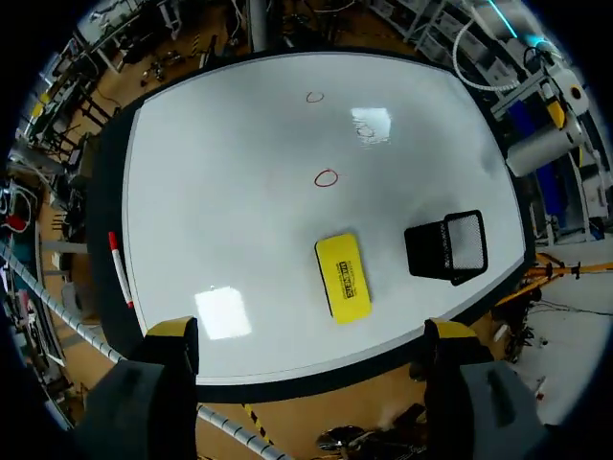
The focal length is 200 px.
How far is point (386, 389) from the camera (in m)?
1.00
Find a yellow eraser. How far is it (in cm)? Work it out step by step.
Position in the image: (341, 270)
Edges: (324, 283), (363, 274)
Size in pixels = √((363 − 324)² + (283 − 274)²) = 40 px
True size ≈ 5.0 cm
Distance from the camera = focal length × true size / size in pixels = 200 × 5.0 / 40 = 25.0 cm
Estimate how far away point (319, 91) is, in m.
0.29
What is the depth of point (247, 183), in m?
0.27
